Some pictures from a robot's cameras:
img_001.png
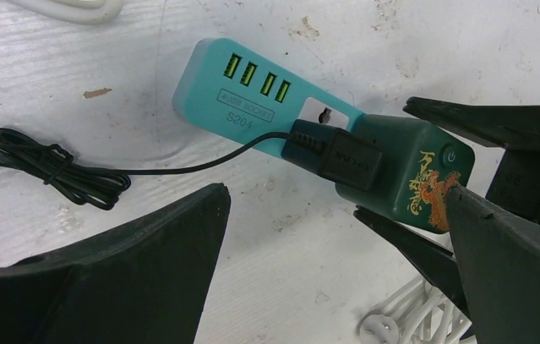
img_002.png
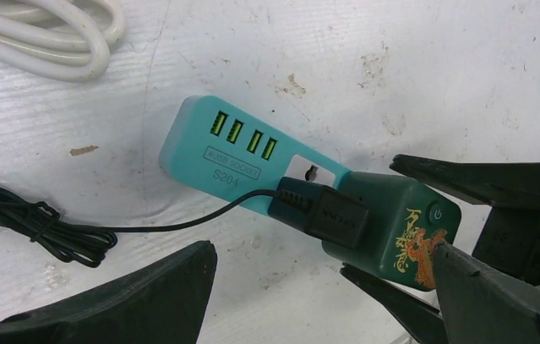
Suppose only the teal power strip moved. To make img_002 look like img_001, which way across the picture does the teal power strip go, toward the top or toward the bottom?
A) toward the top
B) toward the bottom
A
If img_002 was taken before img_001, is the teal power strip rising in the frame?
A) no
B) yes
B
